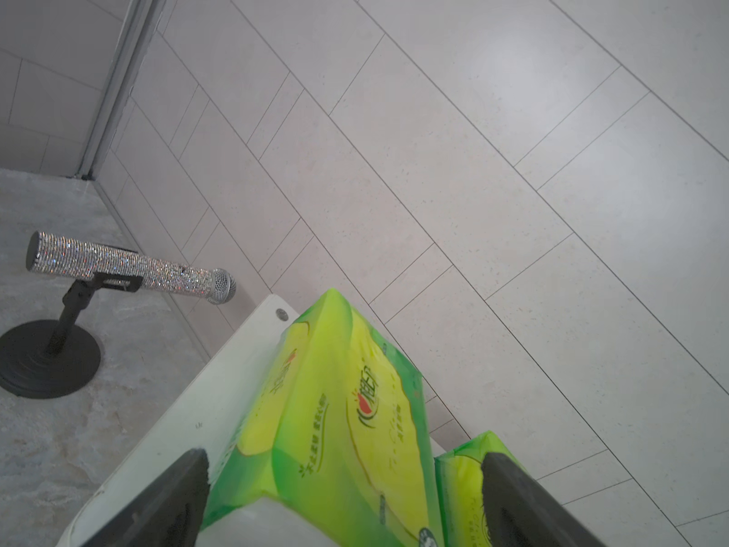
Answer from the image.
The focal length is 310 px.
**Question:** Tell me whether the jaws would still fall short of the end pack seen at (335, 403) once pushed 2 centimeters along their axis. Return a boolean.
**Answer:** true

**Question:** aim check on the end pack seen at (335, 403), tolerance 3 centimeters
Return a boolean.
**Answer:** true

